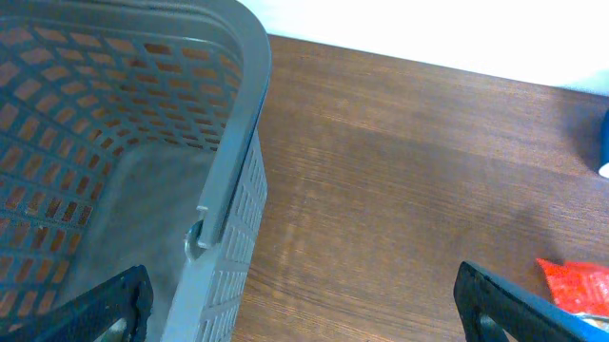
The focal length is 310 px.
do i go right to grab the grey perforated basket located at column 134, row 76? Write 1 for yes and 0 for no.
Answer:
0
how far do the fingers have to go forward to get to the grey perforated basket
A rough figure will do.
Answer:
about 26 centimetres
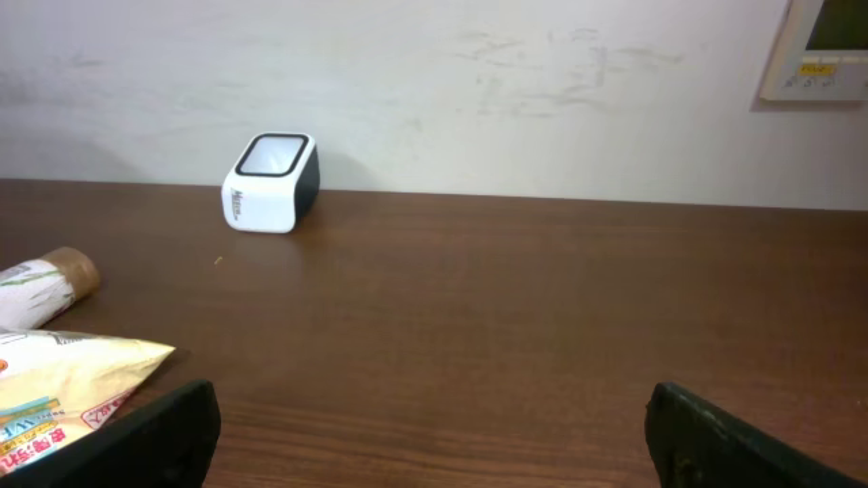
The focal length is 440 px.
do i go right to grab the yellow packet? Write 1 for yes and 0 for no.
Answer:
0
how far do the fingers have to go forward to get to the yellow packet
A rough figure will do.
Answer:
about 13 centimetres
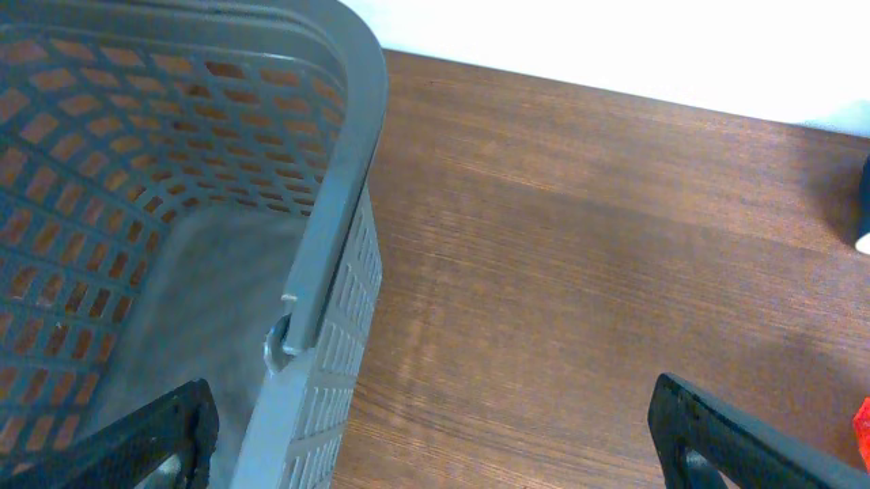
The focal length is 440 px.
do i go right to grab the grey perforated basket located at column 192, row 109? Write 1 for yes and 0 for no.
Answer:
0
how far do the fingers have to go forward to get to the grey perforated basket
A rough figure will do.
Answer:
about 26 centimetres
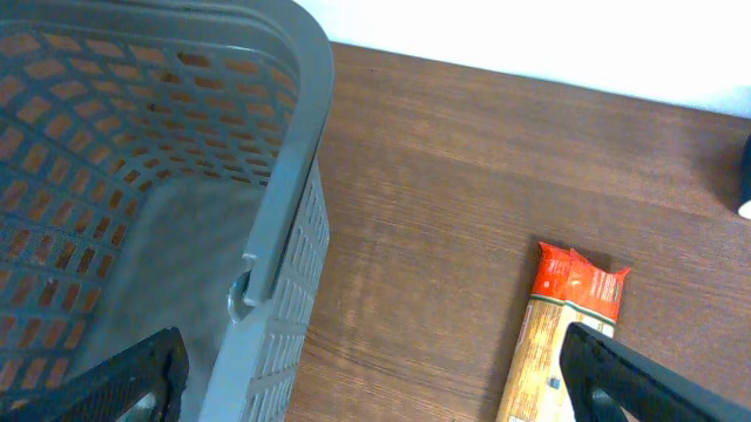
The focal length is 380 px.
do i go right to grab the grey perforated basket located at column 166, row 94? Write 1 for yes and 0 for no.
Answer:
0
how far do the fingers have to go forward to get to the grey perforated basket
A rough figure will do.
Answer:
about 26 centimetres
